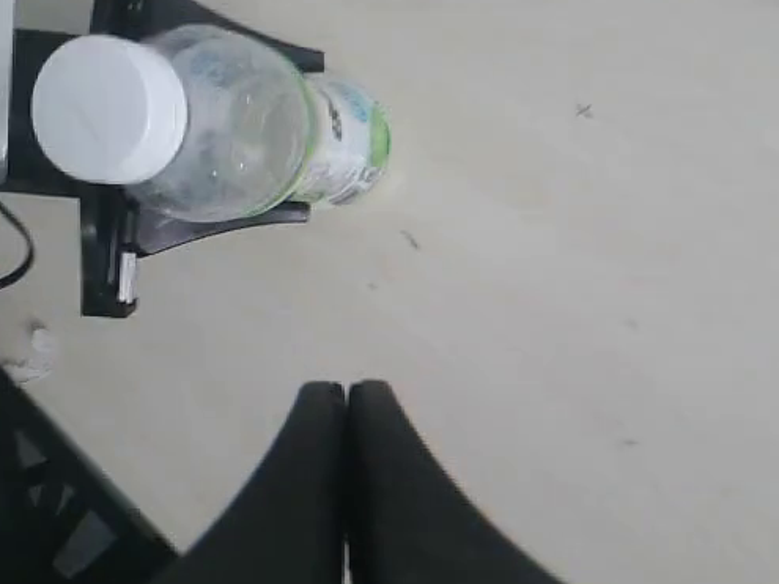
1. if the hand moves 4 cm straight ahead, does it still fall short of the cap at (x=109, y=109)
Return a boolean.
True
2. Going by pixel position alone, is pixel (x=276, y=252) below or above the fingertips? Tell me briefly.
Pixel (x=276, y=252) appears above the fingertips in the photo.
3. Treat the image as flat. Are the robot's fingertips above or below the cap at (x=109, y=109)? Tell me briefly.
In the image, the robot's fingertips are below the cap at (x=109, y=109).
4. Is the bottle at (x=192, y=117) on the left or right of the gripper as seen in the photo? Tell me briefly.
Measured against the claw, the bottle at (x=192, y=117) lies left.
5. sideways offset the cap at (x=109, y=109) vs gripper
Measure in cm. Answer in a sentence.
To be in line with the cap at (x=109, y=109), the fingertips should slide 6.2 cm left.
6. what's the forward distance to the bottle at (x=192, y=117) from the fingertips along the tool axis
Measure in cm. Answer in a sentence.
Ignoring sideways offset, the bottle at (x=192, y=117) is ahead of the fingertips along the tool axis by 12.5 cm.
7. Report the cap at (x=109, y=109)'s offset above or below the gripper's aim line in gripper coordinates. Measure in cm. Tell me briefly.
It's 3.0 cm up.
